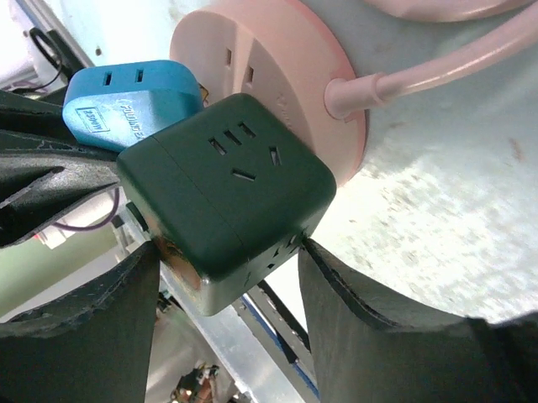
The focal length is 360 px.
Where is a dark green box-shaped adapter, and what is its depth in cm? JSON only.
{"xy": [230, 186], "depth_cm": 11.7}
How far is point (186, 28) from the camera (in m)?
0.16
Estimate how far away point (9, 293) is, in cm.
184.5
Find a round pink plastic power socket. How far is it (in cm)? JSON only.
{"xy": [257, 48], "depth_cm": 12.8}
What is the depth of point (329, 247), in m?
0.21
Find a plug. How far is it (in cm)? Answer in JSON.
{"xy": [129, 98], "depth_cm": 13.7}
